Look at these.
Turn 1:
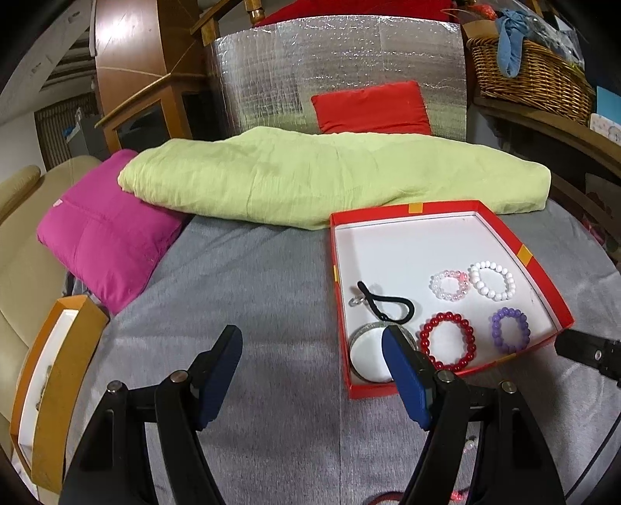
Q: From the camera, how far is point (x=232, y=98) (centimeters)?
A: 74.3 centimeters
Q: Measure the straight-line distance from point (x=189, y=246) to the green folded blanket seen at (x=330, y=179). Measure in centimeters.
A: 27.4 centimeters
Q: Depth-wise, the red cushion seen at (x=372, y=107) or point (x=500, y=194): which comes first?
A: point (x=500, y=194)
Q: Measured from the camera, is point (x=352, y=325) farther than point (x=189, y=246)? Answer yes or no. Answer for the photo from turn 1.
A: no
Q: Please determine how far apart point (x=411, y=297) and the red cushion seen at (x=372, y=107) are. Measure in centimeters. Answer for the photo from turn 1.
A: 74.8 centimeters
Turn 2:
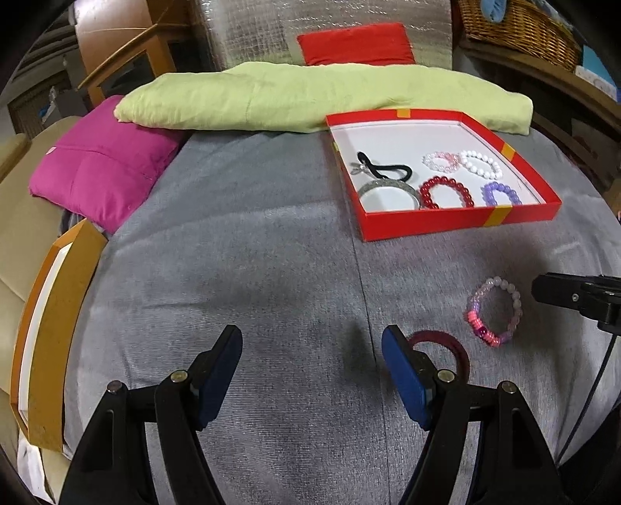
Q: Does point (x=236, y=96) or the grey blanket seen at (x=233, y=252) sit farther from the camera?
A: point (x=236, y=96)
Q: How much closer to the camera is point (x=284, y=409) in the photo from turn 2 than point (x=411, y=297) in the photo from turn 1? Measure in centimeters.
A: 11.1 centimeters
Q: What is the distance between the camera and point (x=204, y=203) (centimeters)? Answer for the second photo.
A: 27.7 centimeters
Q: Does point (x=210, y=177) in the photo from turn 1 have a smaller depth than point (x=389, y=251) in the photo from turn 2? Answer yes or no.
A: no
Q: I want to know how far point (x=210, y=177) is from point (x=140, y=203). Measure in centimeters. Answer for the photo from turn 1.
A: 17.3 centimeters
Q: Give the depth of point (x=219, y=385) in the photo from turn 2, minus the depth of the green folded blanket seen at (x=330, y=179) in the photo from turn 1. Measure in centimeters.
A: -28.4 centimeters
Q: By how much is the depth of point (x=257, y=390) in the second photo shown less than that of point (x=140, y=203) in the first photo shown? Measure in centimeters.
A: 22.7 centimeters
